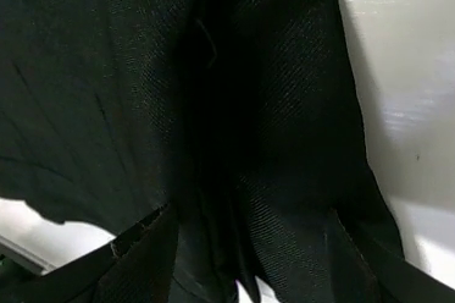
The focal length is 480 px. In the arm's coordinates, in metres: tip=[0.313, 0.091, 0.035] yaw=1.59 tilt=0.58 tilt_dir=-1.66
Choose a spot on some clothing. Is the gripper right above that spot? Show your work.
Clothing: pixel (107, 40)
Spot straight below the gripper: (269, 192)
Offset right in the picture ≈ -0.048 m
Offset up in the picture ≈ 0.045 m
Picture right, in the arm's axes = (cos(yaw), sin(yaw)) = (cos(1.59), sin(1.59)) = (-0.019, 1.000)
Picture up, in the arm's axes = (-sin(yaw), cos(yaw)) = (-1.000, -0.019)
Move = offset right · picture right + offset up · picture up = -0.048 · (-0.019, 1.000) + 0.045 · (-1.000, -0.019) = (-0.044, -0.049) m
Goal = tip + move = (0.313, 0.091) + (-0.044, -0.049) = (0.269, 0.042) m
Distance to move = √((-0.044)² + (-0.049)²) = 0.066 m
Lined up (within 0.02 m)? 0.066 ≥ 0.02, so no
